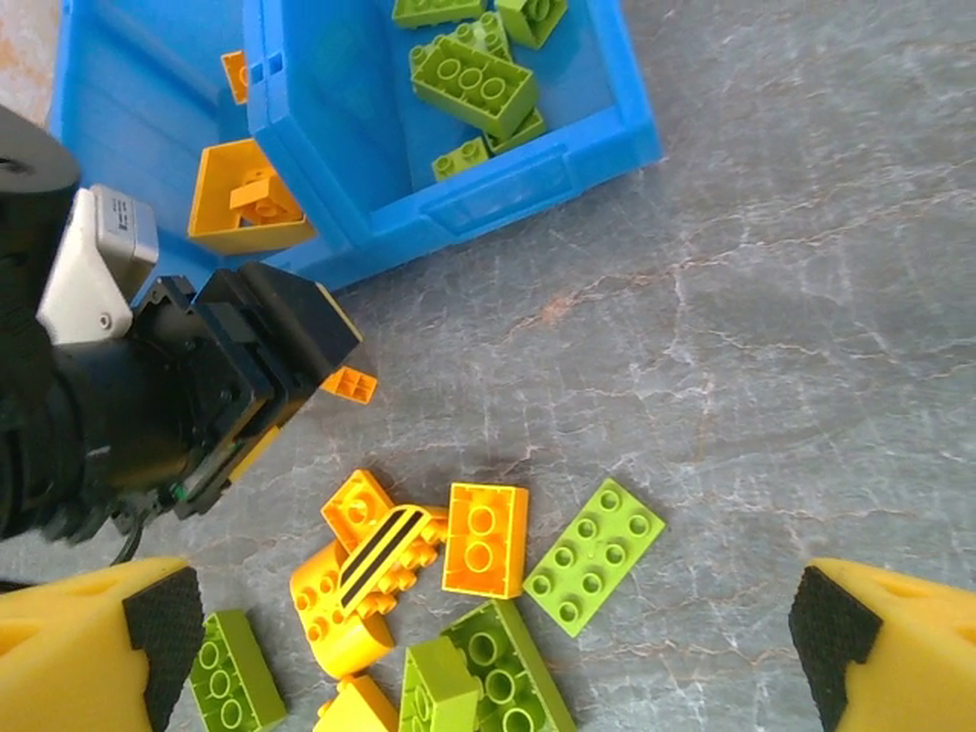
Lengthwise, the green lego seen at (x=615, y=529) comes in at around 62 millimeters.
As far as I can tell, the slim orange brick seen at (x=490, y=514) is 275 millimeters from the camera.
Seen from the camera, of the blue bin seen at (x=333, y=113) and the small green block seen at (x=443, y=694) the further one is the blue bin.
Width-wise, the slim orange brick seen at (x=490, y=514) comes in at 36 millimeters.
